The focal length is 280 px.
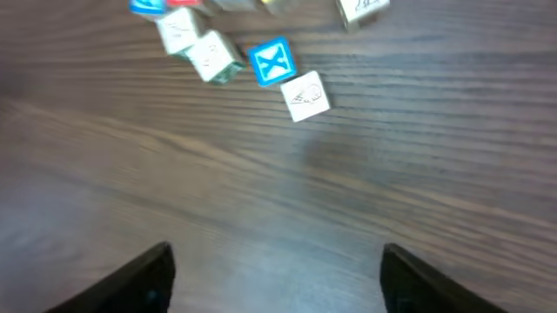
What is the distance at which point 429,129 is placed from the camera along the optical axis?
0.717ft

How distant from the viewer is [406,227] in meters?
0.23

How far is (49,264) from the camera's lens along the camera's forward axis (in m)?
0.34

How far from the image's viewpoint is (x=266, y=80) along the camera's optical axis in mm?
213

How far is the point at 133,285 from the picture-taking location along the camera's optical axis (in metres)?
0.07

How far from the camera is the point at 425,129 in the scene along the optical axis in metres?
0.22

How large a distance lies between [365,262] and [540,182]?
143 millimetres

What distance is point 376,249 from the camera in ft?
0.79

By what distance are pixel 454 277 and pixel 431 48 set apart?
0.604 ft

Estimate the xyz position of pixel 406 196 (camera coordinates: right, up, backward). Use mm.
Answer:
(107, -34, -229)

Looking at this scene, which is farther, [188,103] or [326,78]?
[188,103]

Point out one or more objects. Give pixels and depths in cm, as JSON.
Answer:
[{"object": "cream block", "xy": [305, 96], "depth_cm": 20.8}]

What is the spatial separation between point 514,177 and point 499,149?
24mm

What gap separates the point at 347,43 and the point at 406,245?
17.3 centimetres

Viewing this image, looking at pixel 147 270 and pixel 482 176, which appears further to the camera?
pixel 482 176

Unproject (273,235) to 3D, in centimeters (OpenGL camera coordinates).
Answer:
(-0.2, -7.4, -26.2)

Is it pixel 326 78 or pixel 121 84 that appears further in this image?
pixel 121 84

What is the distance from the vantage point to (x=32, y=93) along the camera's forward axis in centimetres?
30.9
